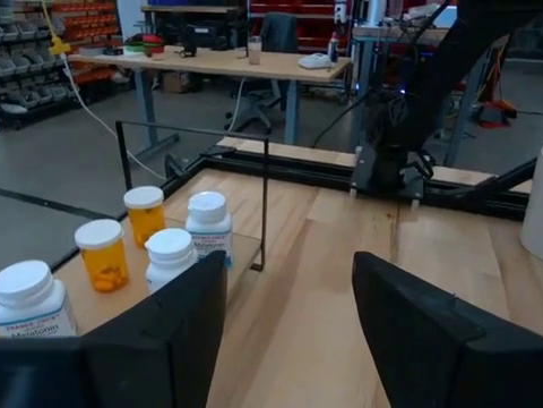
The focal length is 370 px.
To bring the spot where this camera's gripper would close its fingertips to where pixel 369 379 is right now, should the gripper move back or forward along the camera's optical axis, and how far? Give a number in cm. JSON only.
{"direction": "forward", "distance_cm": 24.6}

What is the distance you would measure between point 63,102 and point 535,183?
14.646 feet

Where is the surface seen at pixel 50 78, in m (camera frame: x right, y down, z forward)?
(-2.407, -1.360, 3.907)

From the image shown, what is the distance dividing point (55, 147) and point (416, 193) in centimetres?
326.6

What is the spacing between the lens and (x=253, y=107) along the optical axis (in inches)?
137.83

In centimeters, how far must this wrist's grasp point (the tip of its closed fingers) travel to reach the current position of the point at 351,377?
29.6

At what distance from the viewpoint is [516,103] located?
4.008m

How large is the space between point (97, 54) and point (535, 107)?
13.968 feet

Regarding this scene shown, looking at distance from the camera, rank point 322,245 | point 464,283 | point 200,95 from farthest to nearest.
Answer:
point 200,95
point 322,245
point 464,283

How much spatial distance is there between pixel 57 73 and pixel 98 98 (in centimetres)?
54.1

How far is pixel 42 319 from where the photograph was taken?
28.1cm

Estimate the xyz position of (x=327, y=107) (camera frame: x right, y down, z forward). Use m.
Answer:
(0.610, -1.056, 4.027)

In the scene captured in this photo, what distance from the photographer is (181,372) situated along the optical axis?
0.063m

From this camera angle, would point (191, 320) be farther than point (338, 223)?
No

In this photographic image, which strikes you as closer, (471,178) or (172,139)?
(471,178)

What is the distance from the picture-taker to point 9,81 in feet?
11.713

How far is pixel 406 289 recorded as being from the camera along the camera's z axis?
0.080m

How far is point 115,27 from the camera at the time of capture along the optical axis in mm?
4517

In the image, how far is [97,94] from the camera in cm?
439.1

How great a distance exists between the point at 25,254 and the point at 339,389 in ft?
6.531

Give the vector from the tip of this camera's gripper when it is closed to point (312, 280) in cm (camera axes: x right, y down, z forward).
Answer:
(4.6, 7.9, 36.5)

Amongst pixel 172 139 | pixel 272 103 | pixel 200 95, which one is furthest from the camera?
pixel 200 95

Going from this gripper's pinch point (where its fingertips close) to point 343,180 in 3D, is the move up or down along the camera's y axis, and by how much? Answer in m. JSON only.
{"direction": "up", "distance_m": 0.064}

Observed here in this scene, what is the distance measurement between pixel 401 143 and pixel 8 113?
409.1 centimetres

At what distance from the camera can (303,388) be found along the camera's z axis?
0.345 metres

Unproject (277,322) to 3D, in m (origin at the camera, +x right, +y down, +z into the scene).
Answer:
(0.007, 0.134, 0.413)

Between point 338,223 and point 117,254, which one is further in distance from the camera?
point 338,223
